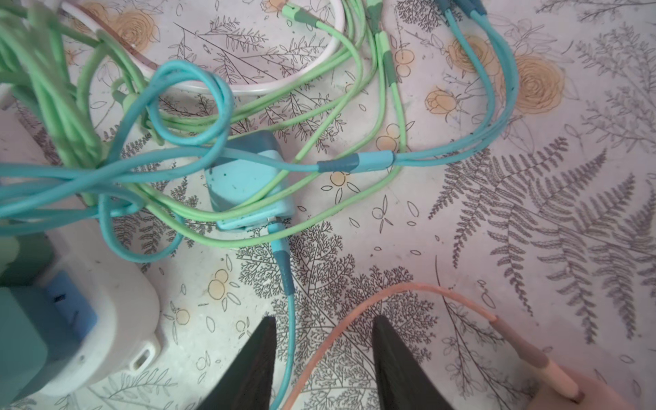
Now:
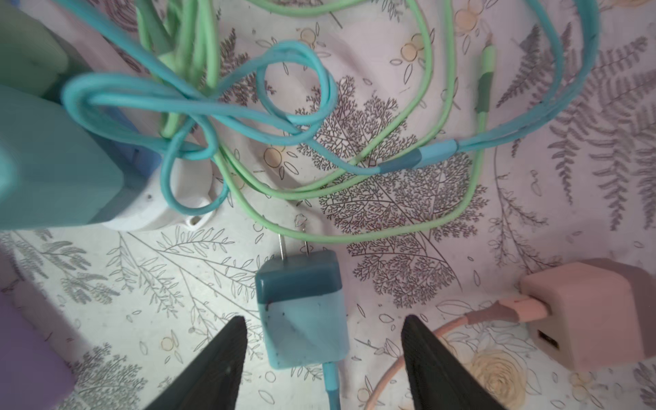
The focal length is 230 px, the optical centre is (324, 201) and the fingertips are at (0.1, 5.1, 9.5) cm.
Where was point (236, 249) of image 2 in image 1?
[178, 391]
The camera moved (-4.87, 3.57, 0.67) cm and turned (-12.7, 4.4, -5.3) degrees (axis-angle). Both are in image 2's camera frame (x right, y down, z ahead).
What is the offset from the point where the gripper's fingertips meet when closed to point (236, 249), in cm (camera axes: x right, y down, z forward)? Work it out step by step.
In image 1: (178, 391)
Lens distortion: small
With the camera's turn undone = (178, 391) rotated by (12.7, -4.4, 5.3) degrees = (161, 312)
Disparity in x = 161 − 236 = -75 px
Pixels from centre = 161 − 324 = -163 px
Depth = (focal length × move right − pixels from centre × move ahead) / disparity = (230 × (-4.87) − (-163) × 0.67) / (-75) = (-1120.1 − (-109.21)) / (-75) = -1010.89 / (-75) = 13.5 cm
Right of the camera ≈ -5.2 cm
Down from the camera ≈ 2.6 cm
From the fingertips = (right, down, depth) − fingertips = (-5.2, 2.6, 13.5) − (0.1, 5.1, 9.5) = (-5.3, -2.5, 4.0) cm
If I closed now, would that point be between the fingertips? no
